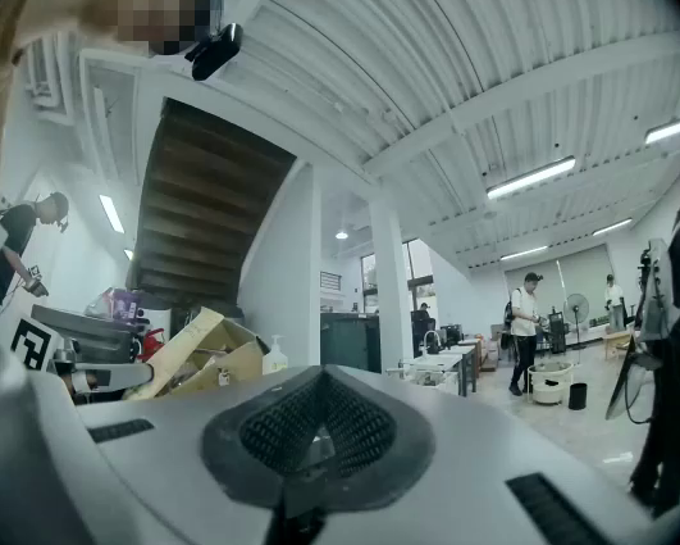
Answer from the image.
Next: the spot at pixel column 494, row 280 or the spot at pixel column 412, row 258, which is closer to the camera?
spot at pixel column 494, row 280
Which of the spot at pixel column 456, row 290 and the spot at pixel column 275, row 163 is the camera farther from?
spot at pixel column 456, row 290
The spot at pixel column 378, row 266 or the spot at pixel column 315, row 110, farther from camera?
spot at pixel column 378, row 266
